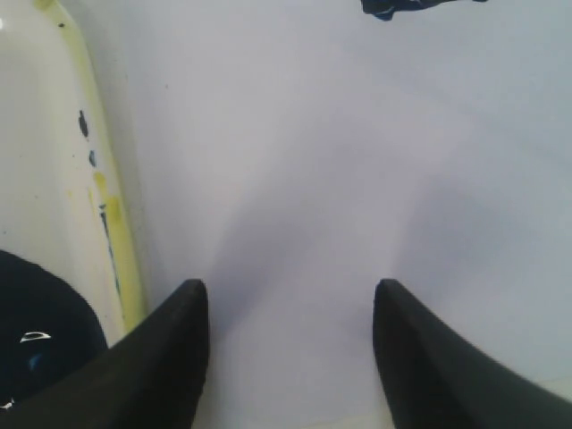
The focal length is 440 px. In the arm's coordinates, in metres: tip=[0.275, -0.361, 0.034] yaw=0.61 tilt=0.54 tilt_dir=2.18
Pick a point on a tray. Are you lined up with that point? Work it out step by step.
Tray: pixel (54, 179)
Spot straight below the gripper: (289, 308)
Offset right in the picture ~ -0.072 m
Offset up in the picture ~ 0.038 m
Picture right, in the arm's axes = (cos(yaw), sin(yaw)) = (cos(0.61), sin(0.61)) = (0.820, 0.573)
Picture up, in the arm's axes = (-sin(yaw), cos(yaw)) = (-0.573, 0.820)
Move = offset right * picture right + offset up * picture up = -0.072 * (0.820, 0.573) + 0.038 * (-0.573, 0.820) = (-0.081, -0.010) m
Goal = tip + move = (0.275, -0.361) + (-0.081, -0.010) = (0.194, -0.371) m
Distance to move = sqrt((-0.081)**2 + (-0.010)**2) = 0.082 m
Lined up (within 0.02 m)? 0.082 >= 0.02, so no
